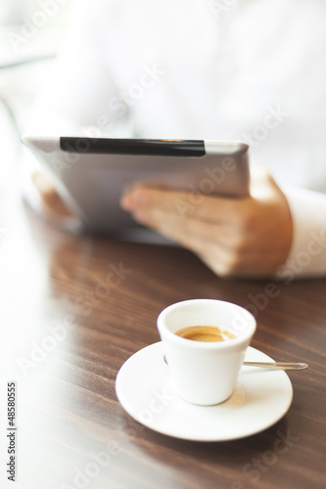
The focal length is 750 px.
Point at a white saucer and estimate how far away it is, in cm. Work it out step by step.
Pixel: (202, 420)
Edge pixels: (116, 390), (288, 406)
Size in the image = √((288 − 116)² + (406 − 390)²) = 173 px
True size ≈ 11.1 cm
Depth = focal length × true size ÷ size in the image = 750 × 11.1 ÷ 173 = 48.1 cm
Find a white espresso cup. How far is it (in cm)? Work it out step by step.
Pixel: (205, 357)
Edge pixels: (203, 405), (207, 299)
Size in the image = √((207 − 203)² + (405 − 299)²) = 106 px
True size ≈ 6.8 cm
Depth = focal length × true size ÷ size in the image = 750 × 6.8 ÷ 106 = 48.1 cm
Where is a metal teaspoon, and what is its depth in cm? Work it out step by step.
Pixel: (271, 365)
Edge pixels: (163, 359), (306, 367)
Size in the image = √((306 − 163)² + (367 − 359)²) = 143 px
True size ≈ 9.8 cm
Depth = focal length × true size ÷ size in the image = 750 × 9.8 ÷ 143 = 51.4 cm
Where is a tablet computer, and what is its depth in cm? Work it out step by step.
Pixel: (133, 166)
Edge pixels: (51, 176), (247, 168)
Size in the image = √((247 − 51)² + (176 − 168)²) = 196 px
True size ≈ 16.7 cm
Depth = focal length × true size ÷ size in the image = 750 × 16.7 ÷ 196 = 63.9 cm
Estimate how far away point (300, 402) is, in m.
0.50
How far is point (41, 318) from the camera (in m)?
0.61
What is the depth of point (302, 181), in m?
0.91
